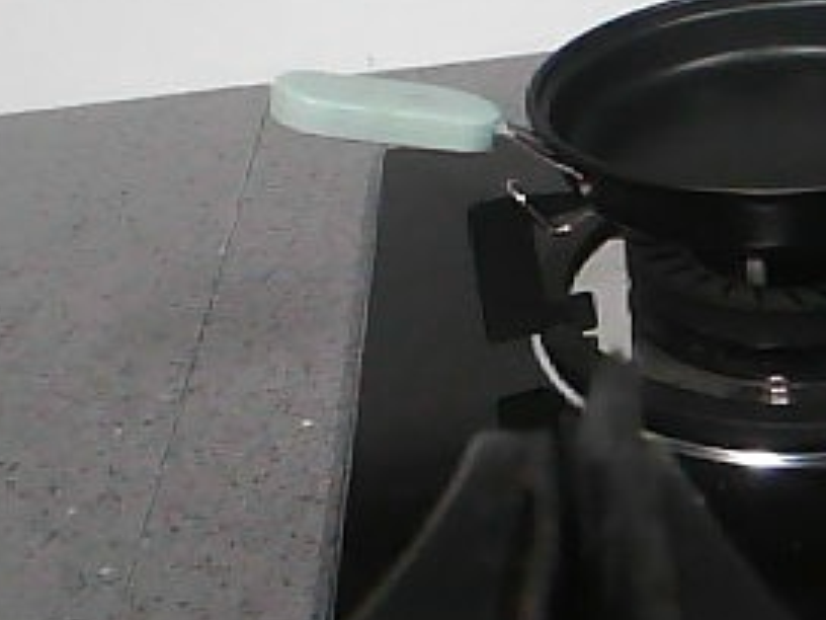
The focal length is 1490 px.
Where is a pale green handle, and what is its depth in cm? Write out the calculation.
Location: (378, 110)
Edges: (270, 99), (503, 124)
Size in the image = √((503 − 270)² + (124 − 99)²) = 234 px
Actual size ≈ 6.6 cm
Distance = focal length × actual size ÷ size in the image = 1490 × 6.6 ÷ 234 = 42.0 cm
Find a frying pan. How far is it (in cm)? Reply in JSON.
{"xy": [788, 117], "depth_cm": 50.5}
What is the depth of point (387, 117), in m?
0.417
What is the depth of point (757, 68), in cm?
53.1
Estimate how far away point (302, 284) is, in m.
0.565
